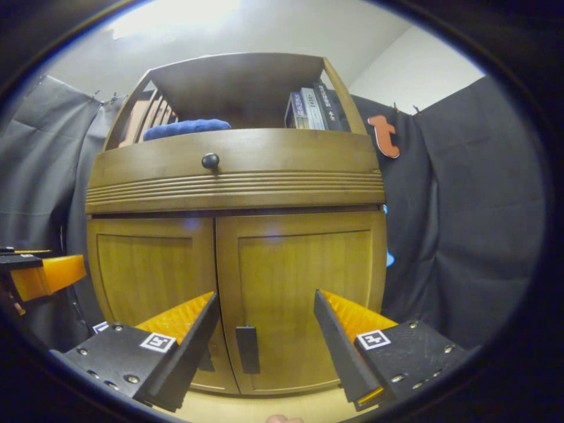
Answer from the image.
is the camera less than 50 cm away from the spot at pixel column 413, row 232
True or false?
=> false
40 cm: is the spot at pixel column 371, row 254 farther than that from the camera? True or false?
=> false
Tell me the distance from the viewpoint to the dark vertical handle at pixel column 246, row 349. Answer in a sentence.
=> The dark vertical handle at pixel column 246, row 349 sits 19.2 cm from the camera.
the camera and the double-door wooden shoe cabinet at pixel column 235, row 177 more than 14 cm apart? True or false?
=> true
